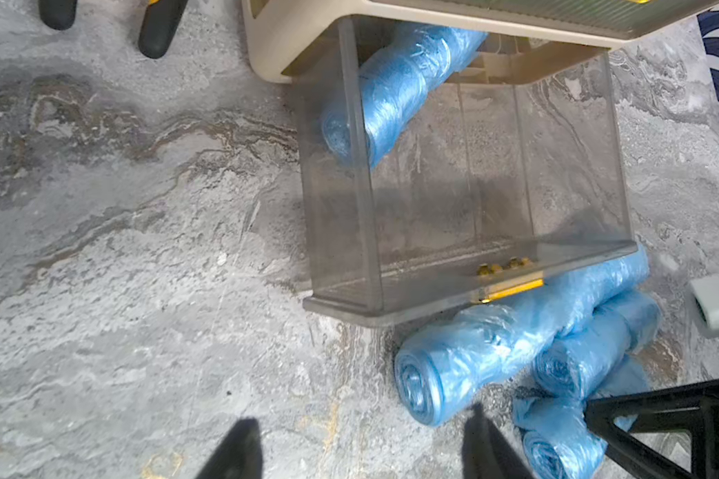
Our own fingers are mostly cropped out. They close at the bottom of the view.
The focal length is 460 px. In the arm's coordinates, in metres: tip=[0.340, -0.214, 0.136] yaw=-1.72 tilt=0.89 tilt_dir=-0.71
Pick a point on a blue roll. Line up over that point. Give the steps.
Blue roll: at (429, 52)
Going straight down, the gripper lands at: (206, 377)
Error right in the image: about 0.079 m
Error up in the image: about 0.139 m
Image right, in the arm's axes = (cos(yaw), sin(yaw)) = (cos(-1.72), sin(-1.72)) = (-0.149, -0.989)
Image up, in the arm's axes = (-sin(yaw), cos(yaw)) = (0.989, -0.149)
Move = error right * image right + error up * image up = 0.079 * (-0.149, -0.989) + 0.139 * (0.989, -0.149) = (0.126, -0.099) m
New position = tip + move = (0.340, -0.214) + (0.126, -0.099) = (0.466, -0.313) m
Length of the move = sqrt(0.126^2 + (-0.099)^2) = 0.160 m
Lined up to begin with (within 0.02 m)? 0.160 >= 0.02, so no
